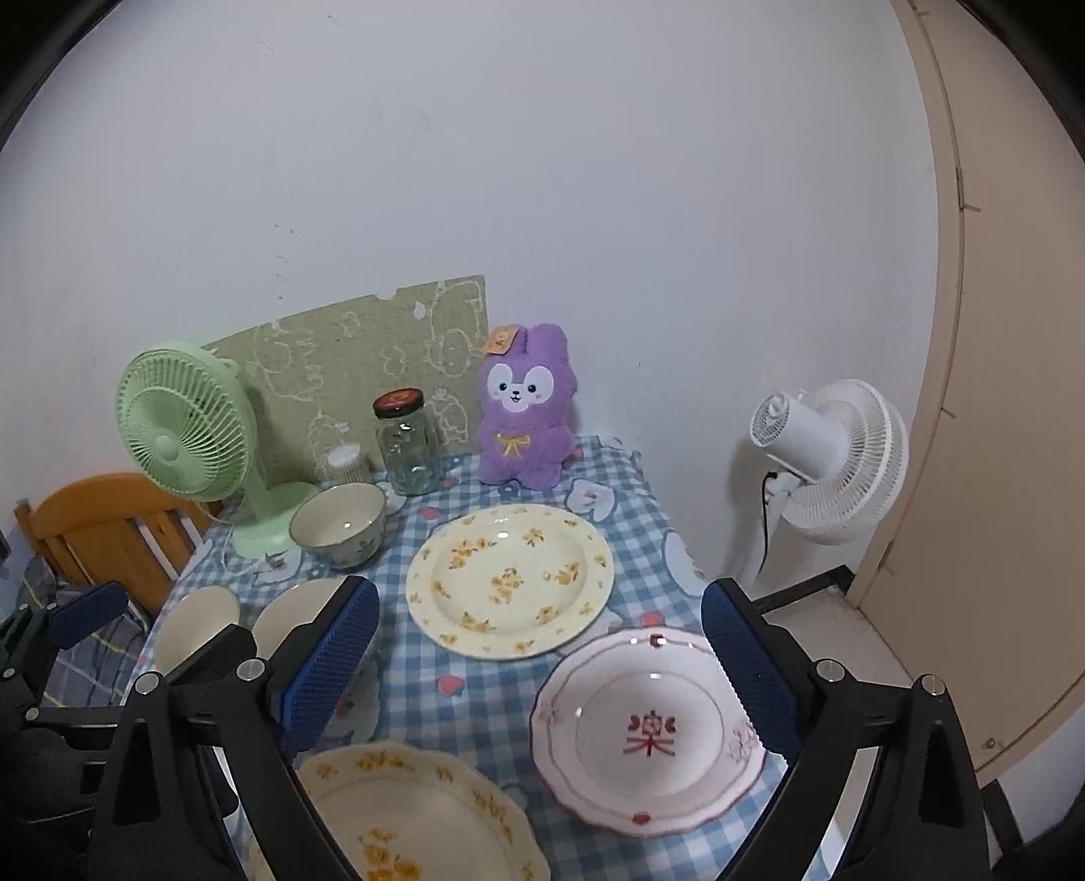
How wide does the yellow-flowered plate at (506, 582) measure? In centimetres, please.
20 cm

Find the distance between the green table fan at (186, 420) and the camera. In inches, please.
13 in

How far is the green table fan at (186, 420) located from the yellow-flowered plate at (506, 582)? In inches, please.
16 in

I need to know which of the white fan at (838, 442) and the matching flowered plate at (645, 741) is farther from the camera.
the white fan

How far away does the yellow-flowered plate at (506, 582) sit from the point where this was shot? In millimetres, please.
420 mm

